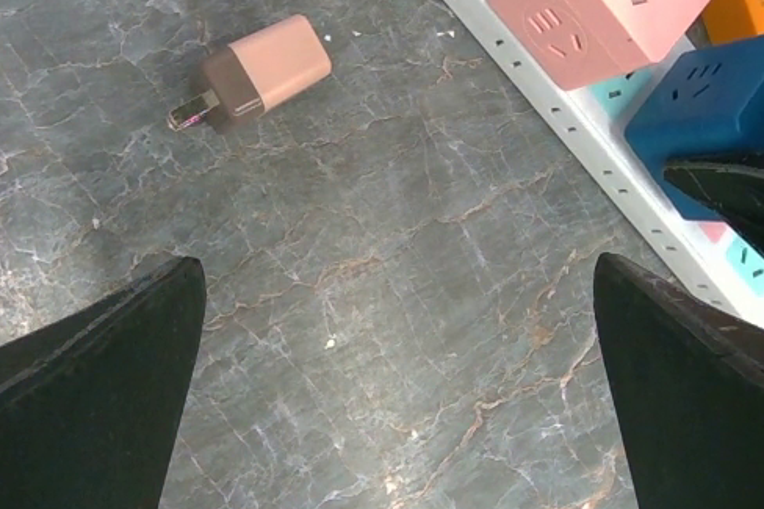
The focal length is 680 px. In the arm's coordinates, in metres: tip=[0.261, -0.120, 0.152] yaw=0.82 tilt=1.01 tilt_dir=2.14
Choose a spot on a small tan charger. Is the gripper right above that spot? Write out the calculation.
Small tan charger: at (268, 74)
Spot straight below the gripper: (271, 259)
Error right in the image ≈ -0.010 m
Error up in the image ≈ 0.068 m
Image right, in the arm's axes = (cos(yaw), sin(yaw)) = (cos(0.82), sin(0.82)) = (0.682, 0.731)
Image up, in the arm's axes = (-sin(yaw), cos(yaw)) = (-0.731, 0.682)
Move = error right × image right + error up × image up = -0.010 × (0.682, 0.731) + 0.068 × (-0.731, 0.682) = (-0.057, 0.039) m
Goal = tip + move = (0.261, -0.120) + (-0.057, 0.039) = (0.204, -0.081) m
Length of the move = √((-0.057)² + 0.039²) = 0.069 m
Lined up (within 0.02 m)? 0.069 ≥ 0.02, so no
